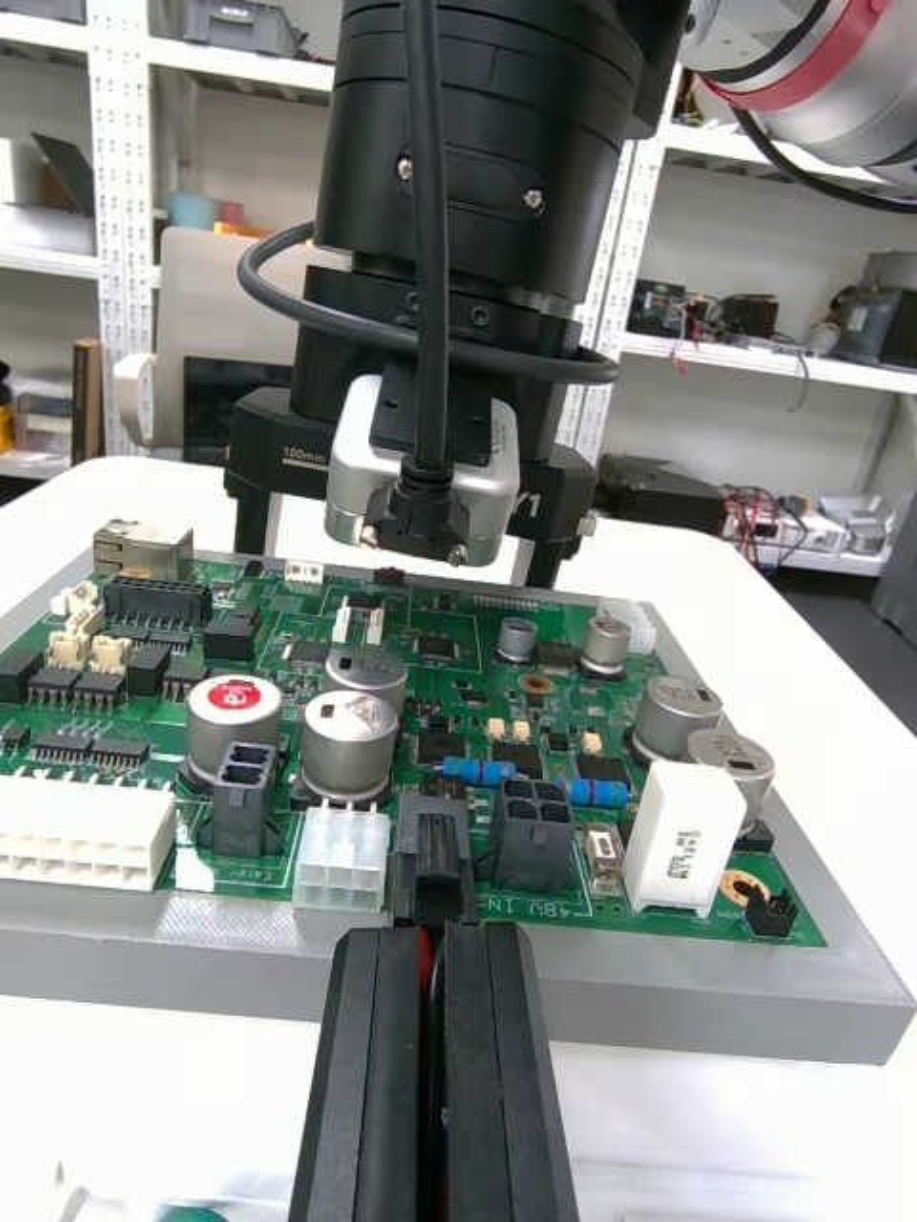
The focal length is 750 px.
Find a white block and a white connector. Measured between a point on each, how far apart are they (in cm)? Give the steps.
White block: at (684, 835), depth ≈ 11.3 cm
White connector: at (344, 863), depth ≈ 11.3 cm
Difference in the image plane ≈ 5.2 cm
Depth difference = 11.3 − 11.3 = 0.0 cm
Straight-line distance = √(difference in the image plane² + depth difference²) = √(5.2² + 0.0²) = 5.2 cm
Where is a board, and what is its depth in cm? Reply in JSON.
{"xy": [459, 736], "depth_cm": 16.4}
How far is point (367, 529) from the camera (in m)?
0.153
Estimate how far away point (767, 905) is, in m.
0.121
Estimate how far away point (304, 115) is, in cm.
226.2
